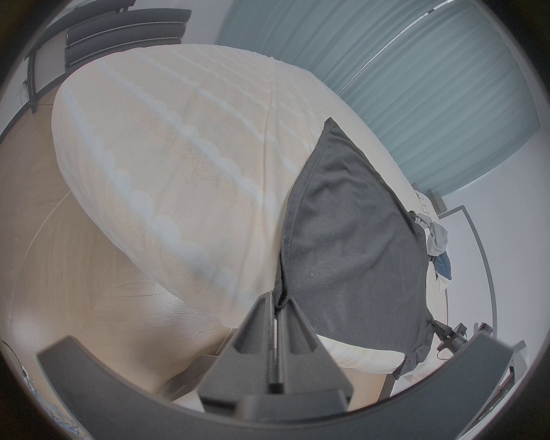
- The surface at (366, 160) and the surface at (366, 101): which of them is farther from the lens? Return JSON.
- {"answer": "surface at (366, 101)"}
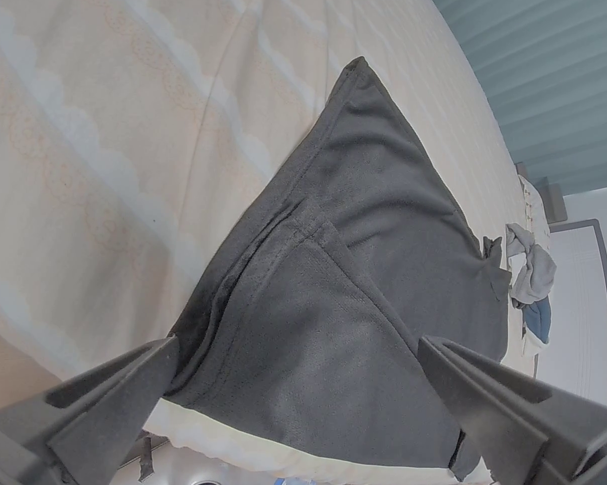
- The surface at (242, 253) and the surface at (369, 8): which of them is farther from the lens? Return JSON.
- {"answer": "surface at (369, 8)"}
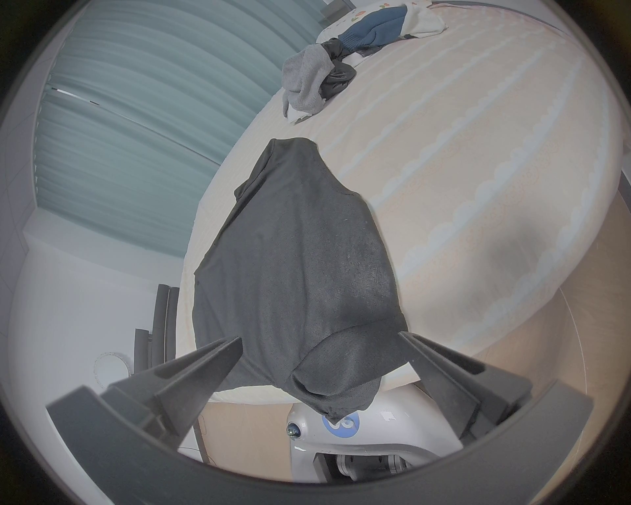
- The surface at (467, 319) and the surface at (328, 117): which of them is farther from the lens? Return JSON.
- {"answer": "surface at (328, 117)"}
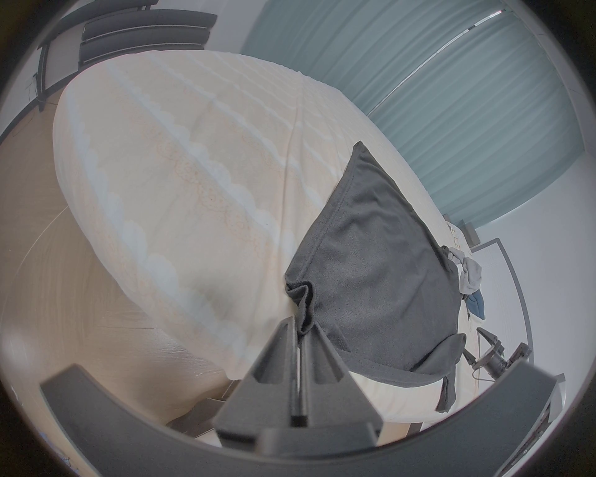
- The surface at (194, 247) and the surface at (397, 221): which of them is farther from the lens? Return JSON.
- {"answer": "surface at (397, 221)"}
